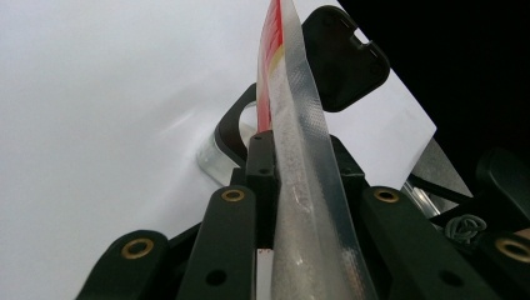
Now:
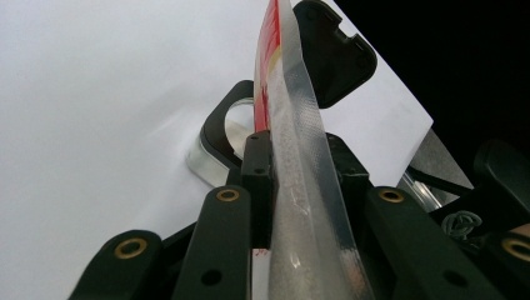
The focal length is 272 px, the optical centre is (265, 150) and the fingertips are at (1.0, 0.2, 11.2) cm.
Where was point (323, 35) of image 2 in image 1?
[338, 41]
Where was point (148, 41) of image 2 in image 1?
[160, 41]
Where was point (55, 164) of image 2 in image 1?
[66, 160]
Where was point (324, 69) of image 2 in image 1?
[337, 73]
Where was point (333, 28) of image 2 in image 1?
[349, 34]
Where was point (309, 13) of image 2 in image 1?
[326, 19]
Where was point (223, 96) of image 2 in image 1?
[237, 97]
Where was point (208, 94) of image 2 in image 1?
[220, 94]
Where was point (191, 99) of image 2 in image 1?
[203, 99]
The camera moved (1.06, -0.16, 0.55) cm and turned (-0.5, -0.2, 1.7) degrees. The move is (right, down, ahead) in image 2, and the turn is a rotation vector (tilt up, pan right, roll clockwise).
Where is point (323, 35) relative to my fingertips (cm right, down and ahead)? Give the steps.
Match in image 1: (338, 41)
Lens distortion: small
With the camera's turn undone = (338, 41) rotated by (0.5, 0.2, -1.7) degrees = (336, 36)
Shift in x = 336 - 323 = 13 px
Pixels from centre = 336 - 265 = 71 px
Depth = (focal length · move right - pixels from centre · move ahead) / shift = (272 · 1.06 - 71 · 0.55) / 13 = (288.32 - 39.05) / 13 = 249.27 / 13 = 19.2 cm
Right of the camera = (x - centre x) · depth / focal length = (323 - 265) · 19.2 / 272 = 4.1 cm
Down from the camera = (y - centre y) · depth / focal length = (35 - 150) · 19.2 / 272 = -8.1 cm
Offset = (right, down, depth) - fingertips = (4.1, -8.1, 19.2) - (1.0, 0.2, 11.2) = (3.1, -8.3, 8.0) cm
Would the fingertips close on that exact spot? no
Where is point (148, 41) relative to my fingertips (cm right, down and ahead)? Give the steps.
Match in image 1: (160, 41)
Lens distortion: small, but the point shifts too little to triangulate reliably
Estimated depth ≈ 28.9 cm
Right of the camera = (x - centre x) · depth / focal length = (148 - 265) · 28.9 / 272 = -12.4 cm
Down from the camera = (y - centre y) · depth / focal length = (41 - 150) · 28.9 / 272 = -11.6 cm
Offset = (right, down, depth) - fingertips = (-12.4, -11.6, 28.9) - (1.0, 0.2, 11.2) = (-13.4, -11.8, 17.7) cm
Would the fingertips close on that exact spot? no
